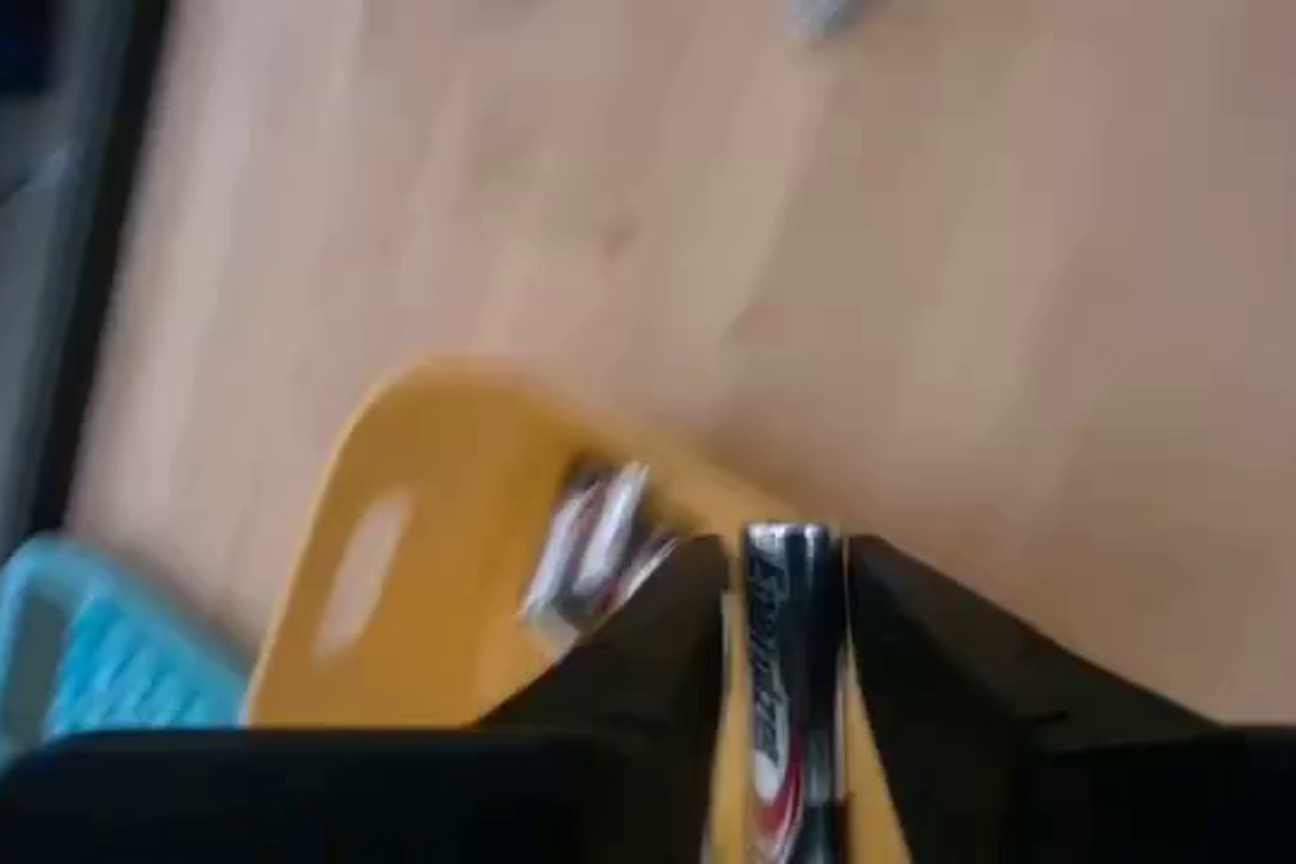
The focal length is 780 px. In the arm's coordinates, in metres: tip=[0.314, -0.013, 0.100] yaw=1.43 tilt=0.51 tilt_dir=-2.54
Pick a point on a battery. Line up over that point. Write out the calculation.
Battery: at (790, 550)
Spot straight below the gripper: (786, 576)
Offset right in the picture ≈ 0.001 m
Offset up in the picture ≈ 0.004 m
Picture right, in the arm's axes = (cos(yaw), sin(yaw)) = (cos(1.43), sin(1.43)) = (0.140, 0.990)
Picture up, in the arm's axes = (-sin(yaw), cos(yaw)) = (-0.990, 0.140)
Move = offset right × picture right + offset up × picture up = 0.001 × (0.140, 0.990) + 0.004 × (-0.990, 0.140) = (-0.004, 0.002) m
New position = tip + move = (0.314, -0.013) + (-0.004, 0.002) = (0.310, -0.011) m
Distance to move = √((-0.004)² + 0.002²) = 0.004 m
Lined up already (within 0.02 m)? 0.004 < 0.02, so yes
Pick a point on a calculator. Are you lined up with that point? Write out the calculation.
Calculator: at (97, 661)
Spot straight below the gripper: (786, 576)
Offset right in the picture ≈ -0.320 m
Offset up in the picture ≈ -0.066 m
Picture right, in the arm's axes = (cos(yaw), sin(yaw)) = (cos(1.43), sin(1.43)) = (0.140, 0.990)
Picture up, in the arm's axes = (-sin(yaw), cos(yaw)) = (-0.990, 0.140)
Move = offset right × picture right + offset up × picture up = -0.320 × (0.140, 0.990) + (-0.066) × (-0.990, 0.140) = (0.021, -0.326) m
New position = tip + move = (0.314, -0.013) + (0.021, -0.326) = (0.335, -0.339) m
Distance to move = √(0.021² + (-0.326)²) = 0.327 m
Lined up (within 0.02 m)? 0.327 ≥ 0.02, so no
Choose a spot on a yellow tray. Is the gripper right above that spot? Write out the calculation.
Yellow tray: at (459, 447)
Spot straight below the gripper: (786, 576)
Offset right in the picture ≈ -0.102 m
Offset up in the picture ≈ 0.019 m
Picture right, in the arm's axes = (cos(yaw), sin(yaw)) = (cos(1.43), sin(1.43)) = (0.140, 0.990)
Picture up, in the arm's axes = (-sin(yaw), cos(yaw)) = (-0.990, 0.140)
Move = offset right × picture right + offset up × picture up = -0.102 × (0.140, 0.990) + 0.019 × (-0.990, 0.140) = (-0.033, -0.098) m
New position = tip + move = (0.314, -0.013) + (-0.033, -0.098) = (0.281, -0.111) m
Distance to move = √((-0.033)² + (-0.098)²) = 0.103 m
Lined up (within 0.02 m)? 0.103 ≥ 0.02, so no
